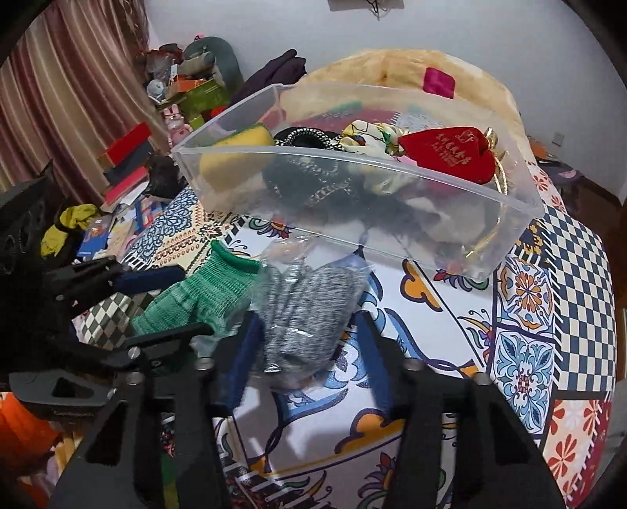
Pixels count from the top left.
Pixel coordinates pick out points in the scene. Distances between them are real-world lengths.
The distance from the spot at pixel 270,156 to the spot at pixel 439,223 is 103 millimetres.
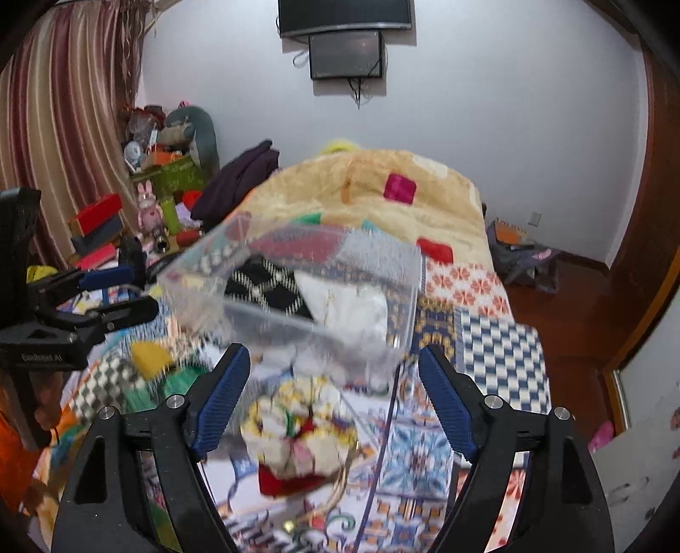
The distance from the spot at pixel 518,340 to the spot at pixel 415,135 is 1368 millimetres.
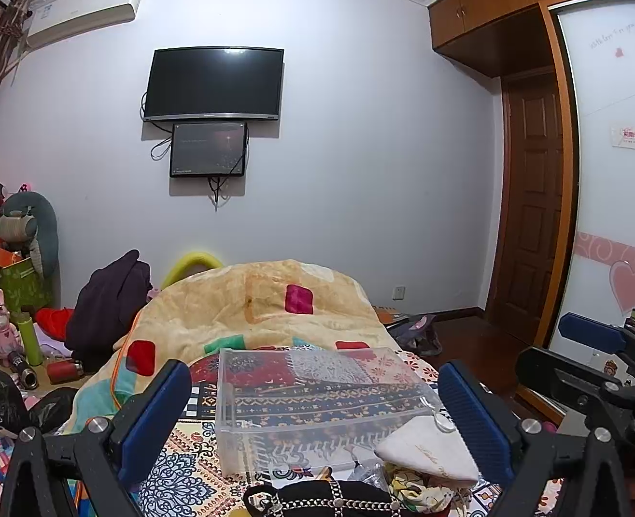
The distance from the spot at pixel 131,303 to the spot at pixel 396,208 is 1591 millimetres.
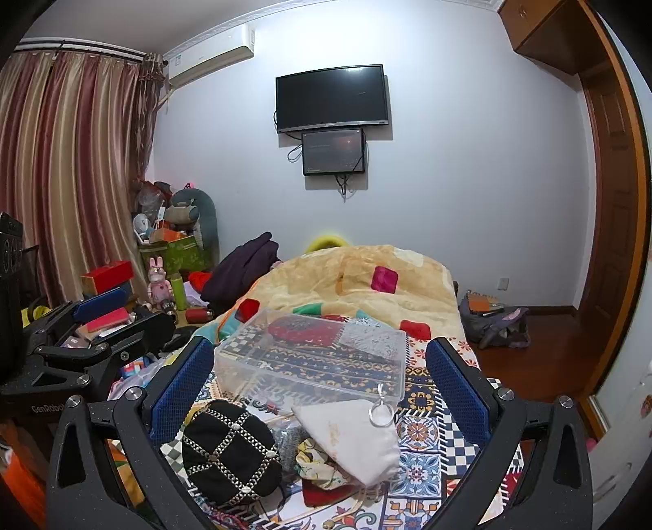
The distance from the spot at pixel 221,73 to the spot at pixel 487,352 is 2786 millimetres.
